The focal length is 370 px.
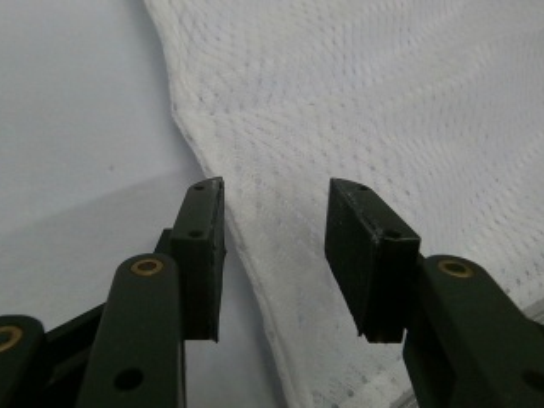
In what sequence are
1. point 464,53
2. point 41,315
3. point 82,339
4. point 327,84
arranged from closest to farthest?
point 82,339, point 41,315, point 327,84, point 464,53

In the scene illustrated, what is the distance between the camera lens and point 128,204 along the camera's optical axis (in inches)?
4.53

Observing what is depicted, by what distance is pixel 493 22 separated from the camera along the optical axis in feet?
0.78

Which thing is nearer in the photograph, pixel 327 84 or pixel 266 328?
pixel 266 328

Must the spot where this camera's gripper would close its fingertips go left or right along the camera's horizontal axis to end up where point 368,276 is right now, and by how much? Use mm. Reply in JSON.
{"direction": "right", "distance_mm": 20}

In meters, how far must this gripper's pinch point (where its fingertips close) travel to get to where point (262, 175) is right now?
0.02

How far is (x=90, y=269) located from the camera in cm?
10.5

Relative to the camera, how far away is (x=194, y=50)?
5.53 inches

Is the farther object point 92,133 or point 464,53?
point 464,53

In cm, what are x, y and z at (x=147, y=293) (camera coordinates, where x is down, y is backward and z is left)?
(1.5, -6.2, 2.2)

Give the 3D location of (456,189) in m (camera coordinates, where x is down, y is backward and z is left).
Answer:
(-0.007, -0.182, -0.087)

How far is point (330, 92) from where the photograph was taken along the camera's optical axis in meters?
0.17

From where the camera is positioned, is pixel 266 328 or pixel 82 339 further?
pixel 266 328

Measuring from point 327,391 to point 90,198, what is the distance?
0.307 feet

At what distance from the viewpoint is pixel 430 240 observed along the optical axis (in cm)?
16.7

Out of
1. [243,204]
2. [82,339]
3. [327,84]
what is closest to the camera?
[82,339]

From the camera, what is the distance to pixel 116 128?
12.2 centimetres

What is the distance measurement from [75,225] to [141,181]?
0.03 metres

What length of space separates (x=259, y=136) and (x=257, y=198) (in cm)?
2.5

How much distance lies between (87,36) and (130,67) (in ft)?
0.06

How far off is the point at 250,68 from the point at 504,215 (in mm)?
143

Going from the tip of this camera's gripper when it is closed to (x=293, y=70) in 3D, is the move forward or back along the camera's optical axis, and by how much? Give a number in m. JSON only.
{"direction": "forward", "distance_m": 0.045}

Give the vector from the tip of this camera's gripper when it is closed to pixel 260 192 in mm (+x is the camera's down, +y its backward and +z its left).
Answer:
(-6, -14, 4)

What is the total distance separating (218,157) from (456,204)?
4.71 inches

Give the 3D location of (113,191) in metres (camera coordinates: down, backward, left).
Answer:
(-0.004, -0.115, 0.051)

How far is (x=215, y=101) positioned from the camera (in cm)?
12.9

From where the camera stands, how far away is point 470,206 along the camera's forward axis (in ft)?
0.60
